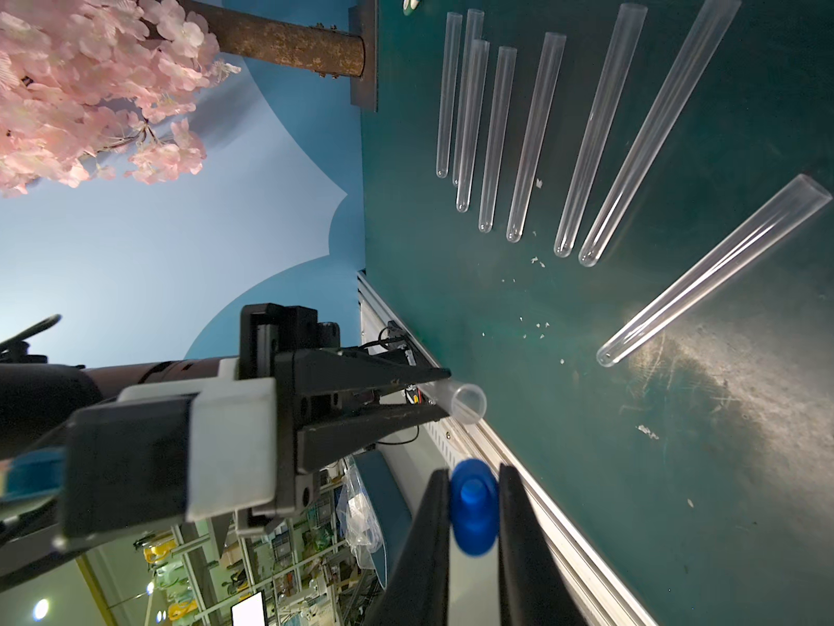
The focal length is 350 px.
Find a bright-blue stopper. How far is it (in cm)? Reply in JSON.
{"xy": [474, 506], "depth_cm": 8.3}
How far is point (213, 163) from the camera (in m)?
0.584
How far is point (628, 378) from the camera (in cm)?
24.3
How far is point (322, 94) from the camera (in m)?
0.618
